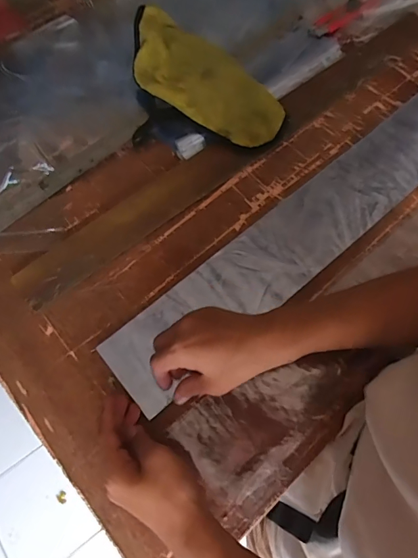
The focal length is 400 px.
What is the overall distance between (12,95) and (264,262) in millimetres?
470

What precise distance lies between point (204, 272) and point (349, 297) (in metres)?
0.180

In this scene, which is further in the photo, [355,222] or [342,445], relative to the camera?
[355,222]

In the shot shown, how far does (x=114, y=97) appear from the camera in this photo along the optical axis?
569 mm

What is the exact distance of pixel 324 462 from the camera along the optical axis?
0.448 metres

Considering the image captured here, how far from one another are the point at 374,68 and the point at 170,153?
14.55 inches

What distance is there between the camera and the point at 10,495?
130.6cm

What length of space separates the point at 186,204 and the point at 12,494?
1284 millimetres

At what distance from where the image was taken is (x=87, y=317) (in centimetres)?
48.0

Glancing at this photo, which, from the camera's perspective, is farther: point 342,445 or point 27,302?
point 27,302

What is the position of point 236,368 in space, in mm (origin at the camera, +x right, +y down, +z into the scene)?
(26, 85, 383)

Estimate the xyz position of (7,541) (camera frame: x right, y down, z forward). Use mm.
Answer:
(-643, 834, 1258)

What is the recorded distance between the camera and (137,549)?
406 millimetres

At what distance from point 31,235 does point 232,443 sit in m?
0.361

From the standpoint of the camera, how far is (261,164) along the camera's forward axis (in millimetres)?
569

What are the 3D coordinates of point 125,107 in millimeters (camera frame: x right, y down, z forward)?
(-122, -251, 572)

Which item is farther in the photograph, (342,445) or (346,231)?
(346,231)

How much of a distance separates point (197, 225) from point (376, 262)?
9.33 inches

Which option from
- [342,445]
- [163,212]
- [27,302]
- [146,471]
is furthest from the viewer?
[163,212]

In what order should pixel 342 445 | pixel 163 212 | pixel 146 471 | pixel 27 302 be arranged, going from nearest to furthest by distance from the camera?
pixel 146 471 → pixel 342 445 → pixel 27 302 → pixel 163 212

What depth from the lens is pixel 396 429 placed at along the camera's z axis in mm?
305

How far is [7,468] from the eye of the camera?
4.358 feet

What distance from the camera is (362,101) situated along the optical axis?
61.9 cm
